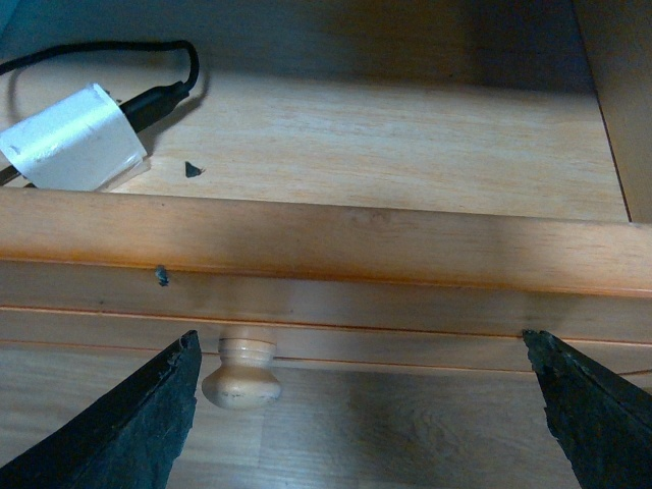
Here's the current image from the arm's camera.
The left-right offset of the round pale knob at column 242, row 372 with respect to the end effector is 0.03 meters to the left.
